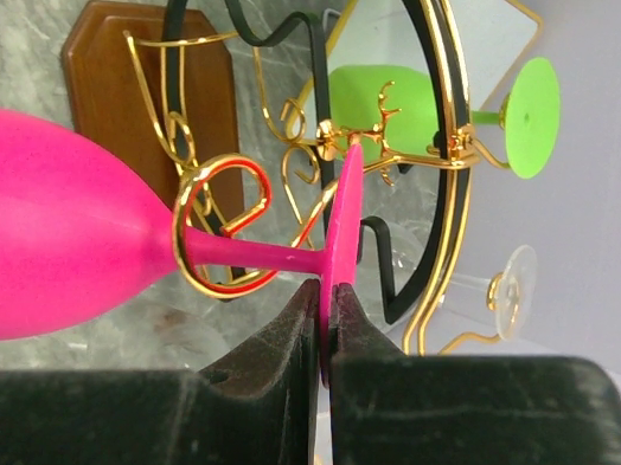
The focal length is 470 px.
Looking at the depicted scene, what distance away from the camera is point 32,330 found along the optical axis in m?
0.15

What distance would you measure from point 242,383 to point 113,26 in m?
0.36

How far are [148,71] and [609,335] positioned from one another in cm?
62.9

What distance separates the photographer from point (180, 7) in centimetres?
33.8

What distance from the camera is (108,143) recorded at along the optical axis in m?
0.37

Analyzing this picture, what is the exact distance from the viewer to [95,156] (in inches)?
5.94

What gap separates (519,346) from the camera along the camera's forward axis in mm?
679

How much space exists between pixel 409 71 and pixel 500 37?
0.24m

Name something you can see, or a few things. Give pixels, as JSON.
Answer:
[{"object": "wine glass rack", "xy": [437, 53]}, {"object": "pink wine glass", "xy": [42, 258]}, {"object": "clear glass", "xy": [498, 296]}]

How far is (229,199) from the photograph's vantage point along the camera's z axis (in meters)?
0.46

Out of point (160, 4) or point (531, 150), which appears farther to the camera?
point (160, 4)

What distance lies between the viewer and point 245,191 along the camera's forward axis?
478mm

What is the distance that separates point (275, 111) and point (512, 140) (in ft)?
0.88

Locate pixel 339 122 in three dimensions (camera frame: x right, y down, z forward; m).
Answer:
(0.023, -0.086, 0.365)

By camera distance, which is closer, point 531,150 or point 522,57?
point 531,150

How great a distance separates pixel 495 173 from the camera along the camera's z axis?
26.06 inches

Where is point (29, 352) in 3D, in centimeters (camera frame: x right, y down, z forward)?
(-21.8, 9.3, 37.7)

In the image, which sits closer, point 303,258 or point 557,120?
point 303,258
